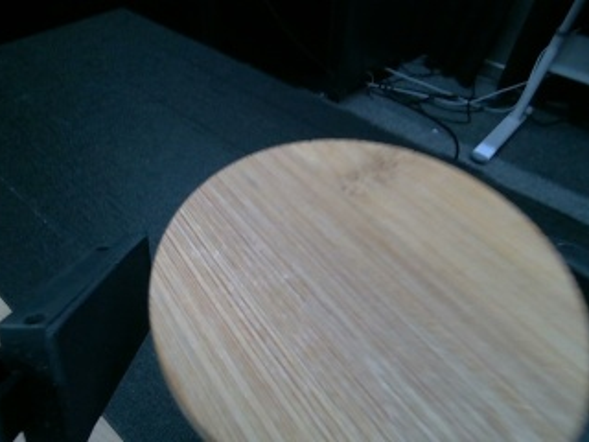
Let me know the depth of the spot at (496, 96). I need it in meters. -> Estimated at 1.985 meters.
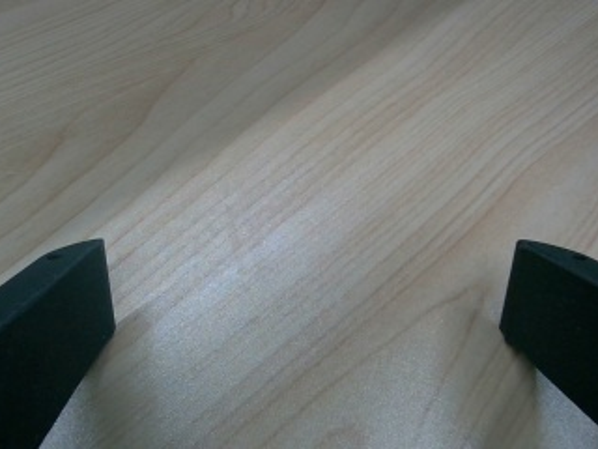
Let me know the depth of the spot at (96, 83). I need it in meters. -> Estimated at 0.202 meters.
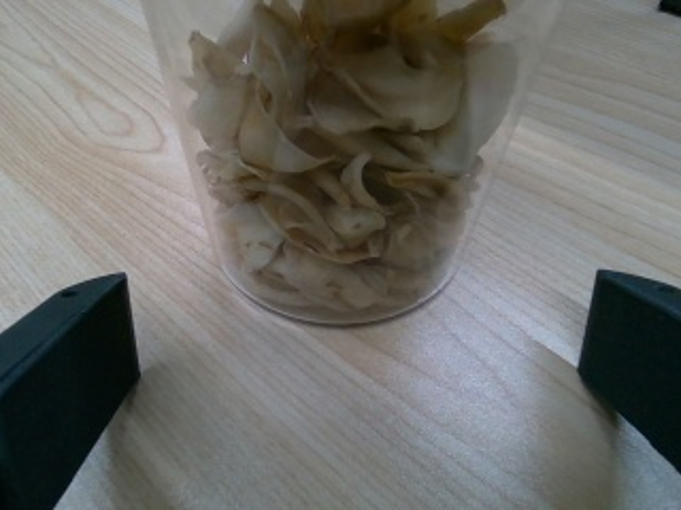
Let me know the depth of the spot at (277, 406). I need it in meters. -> Estimated at 0.099 meters.
